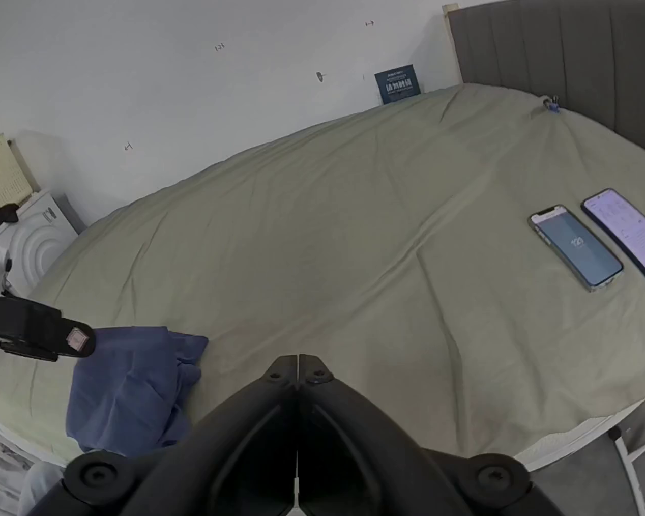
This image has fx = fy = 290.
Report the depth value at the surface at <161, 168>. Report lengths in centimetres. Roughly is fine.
About 122 centimetres.
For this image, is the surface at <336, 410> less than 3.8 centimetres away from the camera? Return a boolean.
False
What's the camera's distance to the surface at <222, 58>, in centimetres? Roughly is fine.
About 95 centimetres.
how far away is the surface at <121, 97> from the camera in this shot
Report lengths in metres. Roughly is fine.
About 0.98 metres.
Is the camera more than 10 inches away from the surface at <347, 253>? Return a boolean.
True
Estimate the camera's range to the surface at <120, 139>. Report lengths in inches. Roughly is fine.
About 43 inches.
